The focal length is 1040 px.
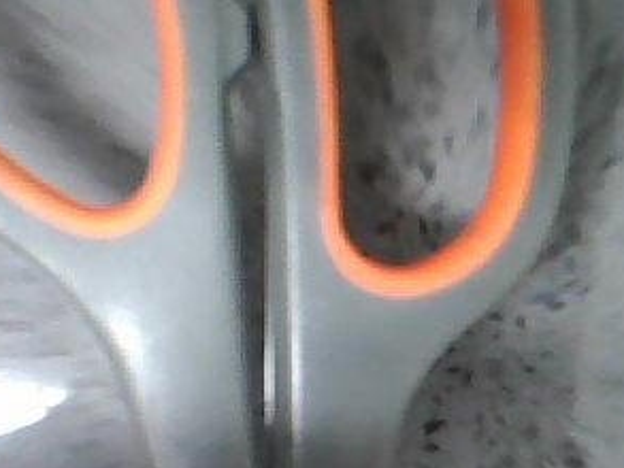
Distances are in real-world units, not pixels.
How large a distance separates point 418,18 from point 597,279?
0.05 m

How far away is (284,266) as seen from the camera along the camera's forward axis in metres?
0.11

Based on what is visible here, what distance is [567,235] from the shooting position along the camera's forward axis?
0.504 feet

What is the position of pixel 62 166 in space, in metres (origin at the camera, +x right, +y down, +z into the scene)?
(-0.034, -0.009, 0.142)

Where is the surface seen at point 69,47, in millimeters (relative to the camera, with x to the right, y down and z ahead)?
(-33, -25, 144)

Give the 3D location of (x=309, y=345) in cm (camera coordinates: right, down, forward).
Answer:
(0.0, 1.2, 11.2)

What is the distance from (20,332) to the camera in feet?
0.48

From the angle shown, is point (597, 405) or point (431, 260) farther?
point (597, 405)

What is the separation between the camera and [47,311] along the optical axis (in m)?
0.15

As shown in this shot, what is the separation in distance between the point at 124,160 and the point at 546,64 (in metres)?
0.06

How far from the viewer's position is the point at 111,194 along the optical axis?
0.14 metres

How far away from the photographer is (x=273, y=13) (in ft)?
0.35

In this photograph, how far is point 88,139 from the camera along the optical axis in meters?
0.14

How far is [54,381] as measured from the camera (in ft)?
0.48

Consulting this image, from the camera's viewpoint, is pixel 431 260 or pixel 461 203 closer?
pixel 431 260

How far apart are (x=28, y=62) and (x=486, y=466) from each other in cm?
8.7

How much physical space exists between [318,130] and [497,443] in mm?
66

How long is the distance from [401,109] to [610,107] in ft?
0.10

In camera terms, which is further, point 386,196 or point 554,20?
point 386,196

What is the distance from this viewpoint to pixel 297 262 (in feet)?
0.36
